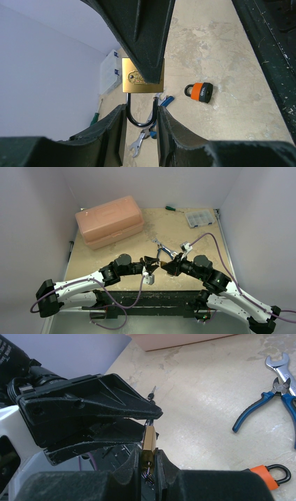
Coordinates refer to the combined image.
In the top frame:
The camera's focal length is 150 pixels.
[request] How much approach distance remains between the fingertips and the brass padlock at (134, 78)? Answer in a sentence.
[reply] The approach depth from the fingertips to the brass padlock at (134, 78) is about 7 mm.
